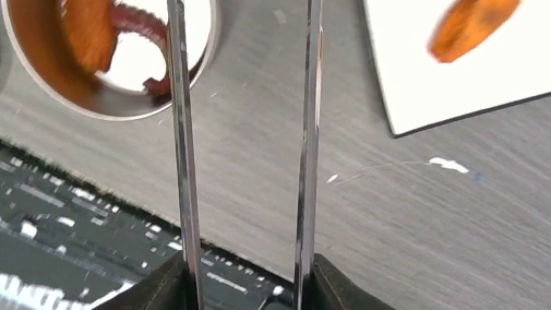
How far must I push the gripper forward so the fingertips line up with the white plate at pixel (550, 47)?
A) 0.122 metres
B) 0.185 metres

B) 0.185 metres

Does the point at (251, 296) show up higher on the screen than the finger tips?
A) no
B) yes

A) no

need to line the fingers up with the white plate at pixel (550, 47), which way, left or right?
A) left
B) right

B) right

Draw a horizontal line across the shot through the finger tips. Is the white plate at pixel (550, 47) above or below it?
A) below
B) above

B) above

